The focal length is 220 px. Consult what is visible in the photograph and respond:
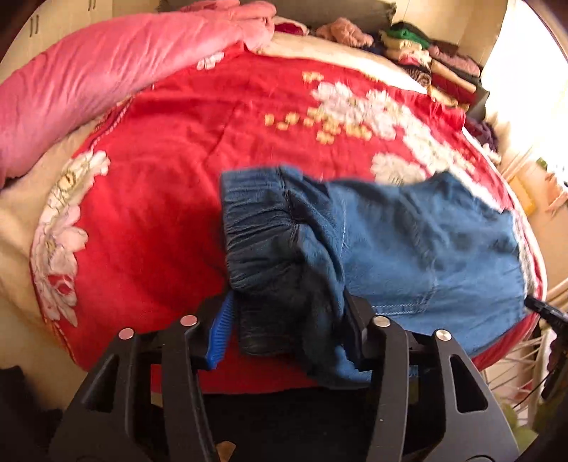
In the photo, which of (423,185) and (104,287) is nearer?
(104,287)

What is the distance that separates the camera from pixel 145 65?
0.884 ft

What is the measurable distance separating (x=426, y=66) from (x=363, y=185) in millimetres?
1848

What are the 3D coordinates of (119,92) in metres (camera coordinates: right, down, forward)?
(-0.304, -0.248, 0.260)

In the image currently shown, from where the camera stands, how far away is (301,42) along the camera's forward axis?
89.4 cm

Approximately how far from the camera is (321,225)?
11.1 centimetres

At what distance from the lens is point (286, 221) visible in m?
0.109

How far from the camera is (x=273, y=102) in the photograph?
0.283m

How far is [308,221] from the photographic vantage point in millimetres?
111

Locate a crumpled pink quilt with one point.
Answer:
(89, 82)

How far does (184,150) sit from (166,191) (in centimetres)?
6.2

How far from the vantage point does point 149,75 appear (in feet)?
0.964

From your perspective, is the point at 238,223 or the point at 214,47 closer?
the point at 238,223

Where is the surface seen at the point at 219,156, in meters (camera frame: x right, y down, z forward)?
(-0.065, -0.071, 0.209)

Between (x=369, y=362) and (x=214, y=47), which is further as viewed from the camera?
(x=214, y=47)

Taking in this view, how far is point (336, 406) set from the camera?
10.5 centimetres

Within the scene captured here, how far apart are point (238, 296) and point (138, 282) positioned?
3.20 inches

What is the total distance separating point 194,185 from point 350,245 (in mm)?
134

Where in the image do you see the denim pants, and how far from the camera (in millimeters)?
(408, 242), 166 millimeters
